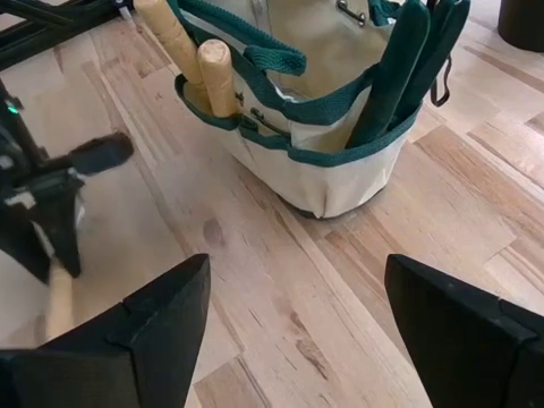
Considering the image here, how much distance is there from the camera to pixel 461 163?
324mm

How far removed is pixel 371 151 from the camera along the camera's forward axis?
22.6 centimetres

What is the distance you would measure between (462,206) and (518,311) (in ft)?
0.84

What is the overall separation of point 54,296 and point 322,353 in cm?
22.5

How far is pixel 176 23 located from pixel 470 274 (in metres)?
0.26

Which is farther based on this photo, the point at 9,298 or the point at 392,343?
the point at 9,298

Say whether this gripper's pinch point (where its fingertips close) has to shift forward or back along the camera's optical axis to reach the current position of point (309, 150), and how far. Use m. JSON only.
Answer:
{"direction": "forward", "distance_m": 0.113}

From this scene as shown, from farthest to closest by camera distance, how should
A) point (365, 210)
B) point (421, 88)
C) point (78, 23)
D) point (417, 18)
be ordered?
point (78, 23), point (365, 210), point (421, 88), point (417, 18)

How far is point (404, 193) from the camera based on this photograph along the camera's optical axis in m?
0.32

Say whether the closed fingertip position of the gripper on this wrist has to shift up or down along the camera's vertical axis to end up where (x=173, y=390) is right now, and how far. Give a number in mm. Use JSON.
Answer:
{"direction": "down", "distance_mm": 20}

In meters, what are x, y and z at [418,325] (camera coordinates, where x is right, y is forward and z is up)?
(0.035, 0.088, -0.029)

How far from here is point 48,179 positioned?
0.856 feet

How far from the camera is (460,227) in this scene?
292mm

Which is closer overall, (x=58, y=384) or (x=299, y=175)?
(x=58, y=384)

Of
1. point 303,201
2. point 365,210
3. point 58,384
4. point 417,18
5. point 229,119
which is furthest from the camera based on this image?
point 365,210

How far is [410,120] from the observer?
0.23m

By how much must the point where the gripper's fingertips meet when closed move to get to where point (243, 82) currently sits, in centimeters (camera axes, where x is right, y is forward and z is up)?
(-2.7, 10.5, 9.0)

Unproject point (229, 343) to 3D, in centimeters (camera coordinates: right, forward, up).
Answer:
(-3.2, 27.3, -10.4)

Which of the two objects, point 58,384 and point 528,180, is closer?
point 58,384

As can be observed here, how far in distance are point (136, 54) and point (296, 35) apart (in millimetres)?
297

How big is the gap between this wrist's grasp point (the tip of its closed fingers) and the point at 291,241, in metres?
0.20

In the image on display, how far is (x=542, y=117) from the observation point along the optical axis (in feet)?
1.11

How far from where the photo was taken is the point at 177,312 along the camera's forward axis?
0.08 metres

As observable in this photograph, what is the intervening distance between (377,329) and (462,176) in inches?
6.12

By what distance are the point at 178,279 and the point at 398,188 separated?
272 mm

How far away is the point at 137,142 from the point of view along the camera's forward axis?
40.7 centimetres

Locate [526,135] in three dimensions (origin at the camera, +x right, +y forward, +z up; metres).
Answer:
(0.230, 0.329, 0.062)
